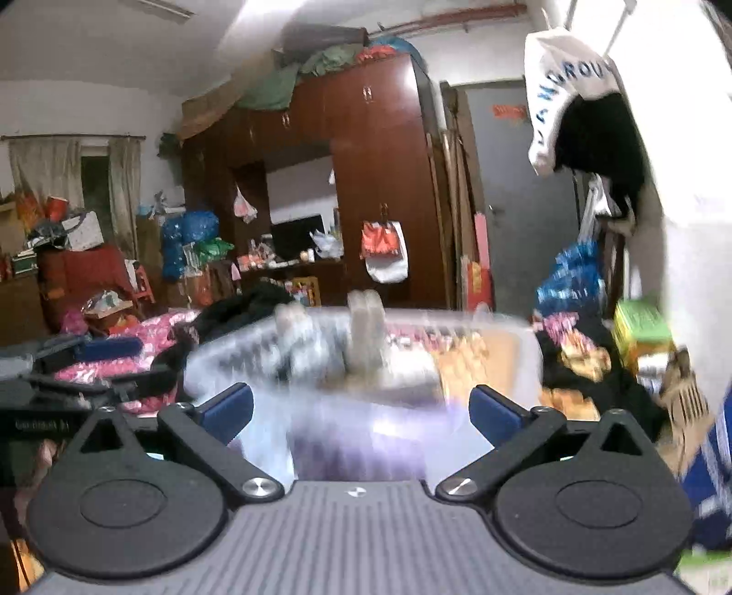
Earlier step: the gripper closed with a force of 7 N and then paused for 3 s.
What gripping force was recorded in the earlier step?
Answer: The recorded gripping force was 7 N.
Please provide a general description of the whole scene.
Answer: The black jaws of a gripper occupy the foreground, with a blurred, pale, open container just beyond them. Tall wooden cabinetry stands behind it, with bundles piled on top and bags hanging from it. Curtains hang on the left, while a closed door and assorted bags and belongings are on the right.
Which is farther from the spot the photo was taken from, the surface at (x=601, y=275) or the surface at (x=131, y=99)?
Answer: the surface at (x=131, y=99)
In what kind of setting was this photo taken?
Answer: The photo was taken indoors, in a cluttered room that appears to be lived in.
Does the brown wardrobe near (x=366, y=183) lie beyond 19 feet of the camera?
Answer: no
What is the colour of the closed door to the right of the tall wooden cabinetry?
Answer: The closed door is grey.
